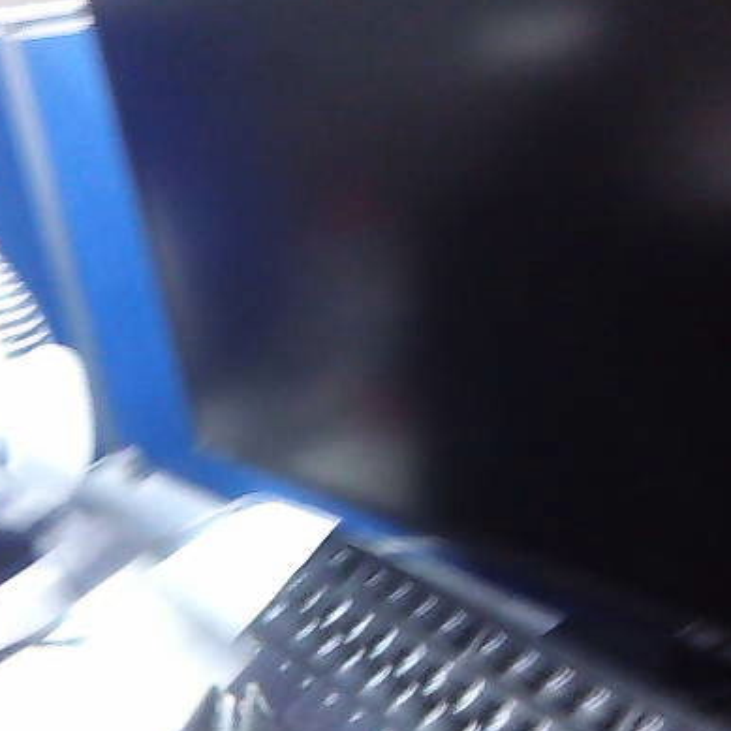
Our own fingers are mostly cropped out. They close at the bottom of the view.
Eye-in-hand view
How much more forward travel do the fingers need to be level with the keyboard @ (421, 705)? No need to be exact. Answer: 0.22 m
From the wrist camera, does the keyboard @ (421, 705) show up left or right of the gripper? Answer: right
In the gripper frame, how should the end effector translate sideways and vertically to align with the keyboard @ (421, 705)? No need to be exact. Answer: right: 0.06 m / down: 0.29 m
